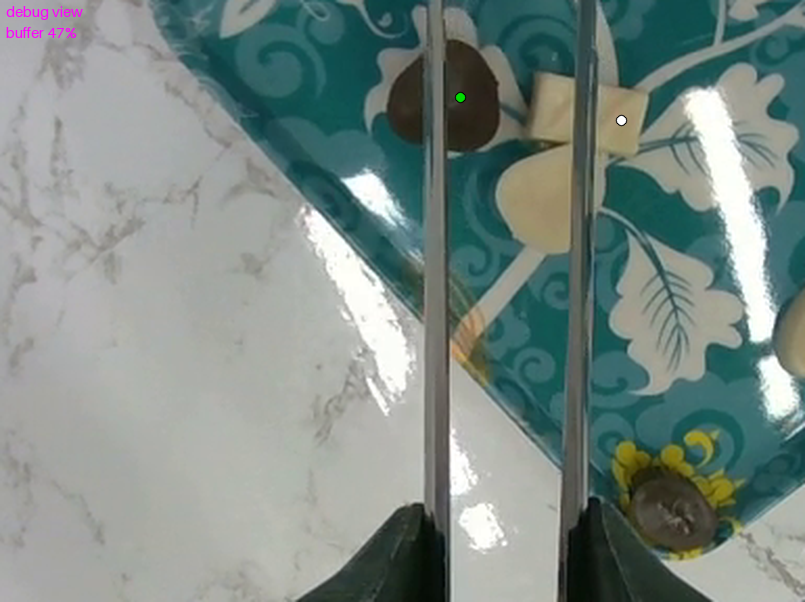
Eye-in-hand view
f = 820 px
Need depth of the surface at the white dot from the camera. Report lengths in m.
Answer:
0.249 metres
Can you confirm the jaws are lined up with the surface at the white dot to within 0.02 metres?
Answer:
no
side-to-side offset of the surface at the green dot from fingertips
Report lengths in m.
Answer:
left 0.013 metres
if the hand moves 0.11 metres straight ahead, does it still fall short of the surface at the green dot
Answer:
yes
